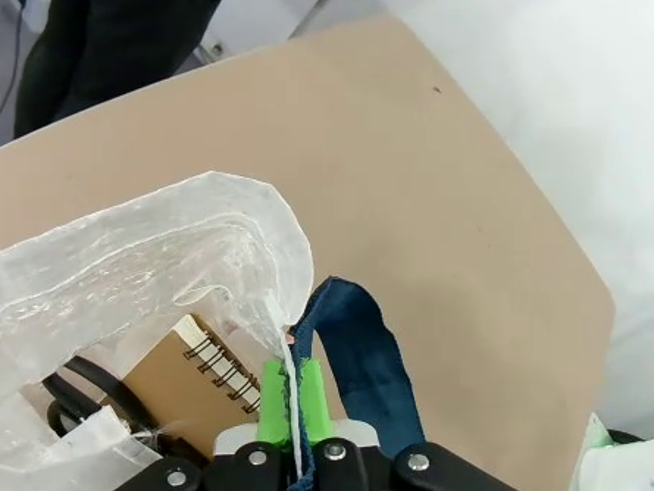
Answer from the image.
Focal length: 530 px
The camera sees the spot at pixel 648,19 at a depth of 40.1 inches.
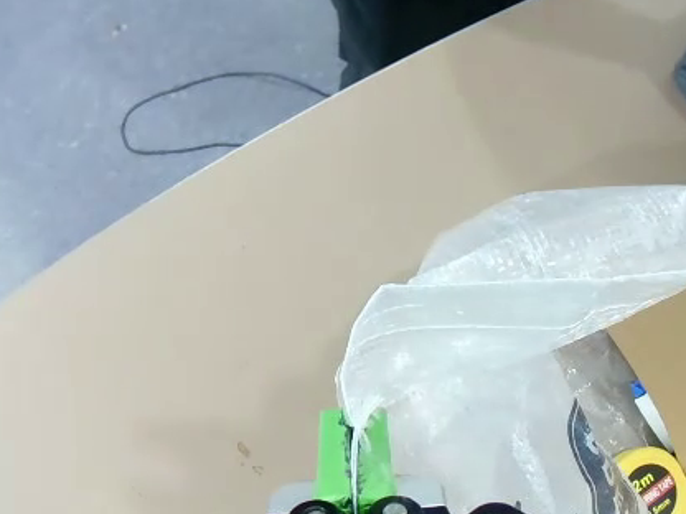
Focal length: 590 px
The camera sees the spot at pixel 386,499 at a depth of 4.3 inches.
